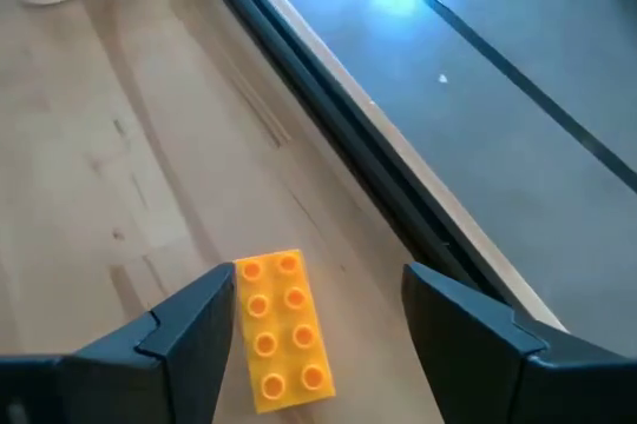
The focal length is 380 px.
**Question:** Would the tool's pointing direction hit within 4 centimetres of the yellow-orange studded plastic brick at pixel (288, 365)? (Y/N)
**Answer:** N

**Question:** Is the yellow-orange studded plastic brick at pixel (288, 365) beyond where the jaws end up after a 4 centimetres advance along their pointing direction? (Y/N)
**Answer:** N

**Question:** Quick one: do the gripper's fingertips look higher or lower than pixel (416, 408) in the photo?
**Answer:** higher

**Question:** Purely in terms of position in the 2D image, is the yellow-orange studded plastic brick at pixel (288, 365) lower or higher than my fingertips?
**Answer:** lower

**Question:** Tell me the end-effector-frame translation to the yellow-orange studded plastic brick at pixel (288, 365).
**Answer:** left by 1.0 centimetres, down by 5.5 centimetres, forward by 2.6 centimetres

